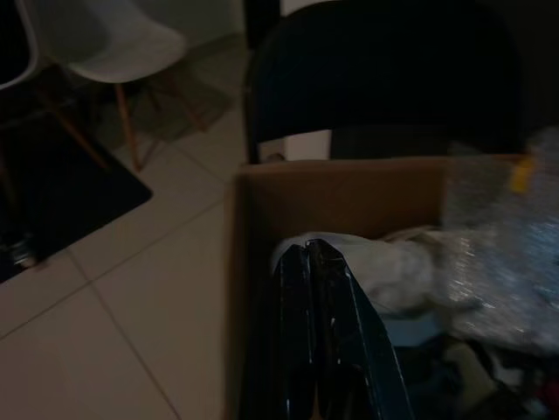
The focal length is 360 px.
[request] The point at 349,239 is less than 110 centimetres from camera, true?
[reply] Yes.
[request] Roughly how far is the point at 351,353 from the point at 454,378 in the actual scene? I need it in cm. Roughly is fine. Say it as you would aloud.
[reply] Thirty-eight centimetres.
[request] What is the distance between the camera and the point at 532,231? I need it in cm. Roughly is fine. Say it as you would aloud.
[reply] Thirty-seven centimetres.
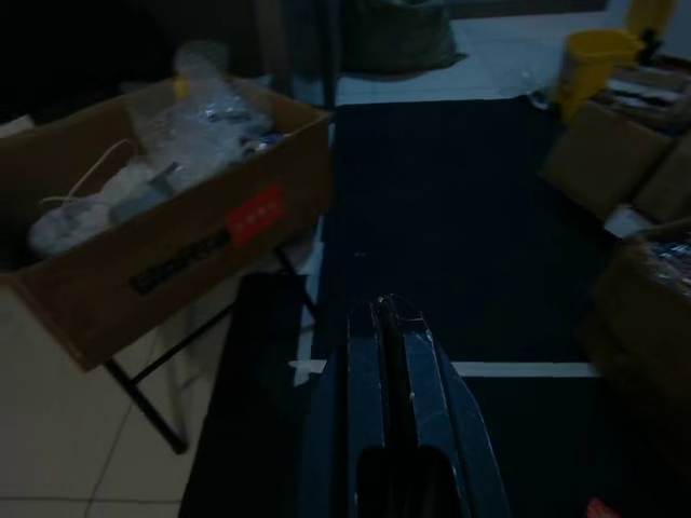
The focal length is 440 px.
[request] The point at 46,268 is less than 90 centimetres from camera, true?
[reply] Yes.
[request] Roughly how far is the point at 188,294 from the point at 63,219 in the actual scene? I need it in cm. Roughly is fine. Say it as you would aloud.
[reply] Twenty-five centimetres.
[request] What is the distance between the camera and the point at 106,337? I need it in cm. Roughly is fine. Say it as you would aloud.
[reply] Fifty-five centimetres.
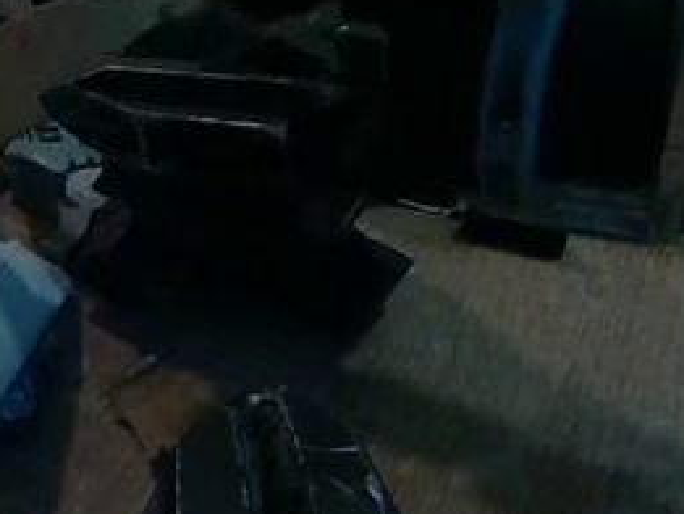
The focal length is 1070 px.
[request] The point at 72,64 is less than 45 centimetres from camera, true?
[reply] Yes.
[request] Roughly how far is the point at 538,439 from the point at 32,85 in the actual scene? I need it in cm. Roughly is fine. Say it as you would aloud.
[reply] Seventeen centimetres.
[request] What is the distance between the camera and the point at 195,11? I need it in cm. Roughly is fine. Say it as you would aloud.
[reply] Twenty-six centimetres.
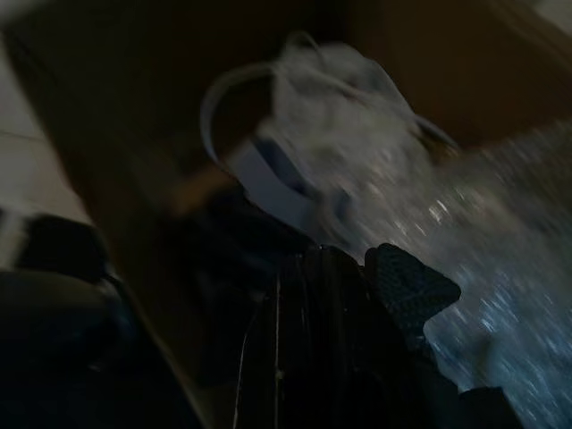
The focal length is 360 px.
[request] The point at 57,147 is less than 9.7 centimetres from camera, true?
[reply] No.
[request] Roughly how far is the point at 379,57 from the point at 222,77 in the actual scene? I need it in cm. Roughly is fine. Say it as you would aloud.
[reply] Seventeen centimetres.
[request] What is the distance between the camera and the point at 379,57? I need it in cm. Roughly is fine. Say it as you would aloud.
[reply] Forty-one centimetres.
